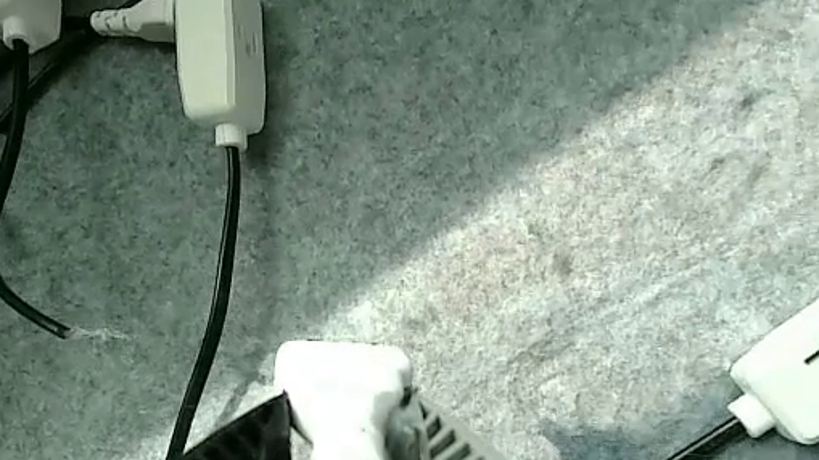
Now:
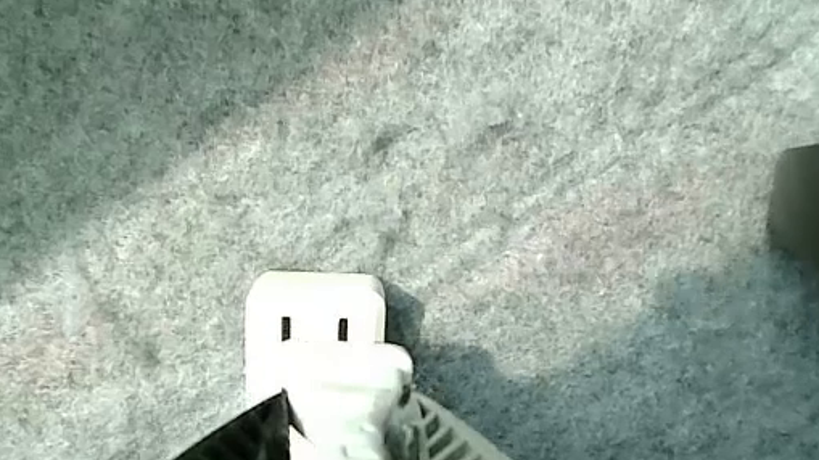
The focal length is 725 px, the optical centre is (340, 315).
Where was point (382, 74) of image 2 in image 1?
[745, 55]
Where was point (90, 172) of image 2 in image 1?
[523, 136]
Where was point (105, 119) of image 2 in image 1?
[536, 99]
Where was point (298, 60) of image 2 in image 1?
[681, 49]
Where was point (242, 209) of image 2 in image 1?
[637, 155]
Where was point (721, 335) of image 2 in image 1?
out of view
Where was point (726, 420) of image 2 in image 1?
out of view
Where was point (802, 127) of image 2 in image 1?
out of view
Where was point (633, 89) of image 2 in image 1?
out of view
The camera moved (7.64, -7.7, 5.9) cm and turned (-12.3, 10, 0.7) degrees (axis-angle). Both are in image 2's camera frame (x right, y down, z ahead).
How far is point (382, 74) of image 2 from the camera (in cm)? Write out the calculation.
In image 1: (745, 55)
Lens distortion: small
With the camera's turn undone = (745, 55) rotated by (12.3, -10, -0.7) degrees = (620, -112)
Disparity in x = 620 - 382 = 238 px
Pixels from centre = 620 - 340 = 280 px
Depth = (focal length * move right - pixels from centre * move ahead) / disparity = (725 * 7.64 - 280 * 5.9) / 238 = (5539 - 1652) / 238 = 3887 / 238 = 16.3 cm
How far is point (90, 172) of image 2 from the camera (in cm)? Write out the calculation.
In image 1: (523, 136)
Lens distortion: small
With the camera's turn undone = (523, 136) rotated by (12.3, -10, -0.7) degrees = (398, -35)
Disparity in x = 398 - 90 = 308 px
Pixels from centre = 398 - 340 = 58 px
Depth = (focal length * move right - pixels from centre * move ahead) / disparity = (725 * 7.64 - 58 * 5.9) / 308 = (5539 - 342.2) / 308 = 5196.8 / 308 = 16.9 cm
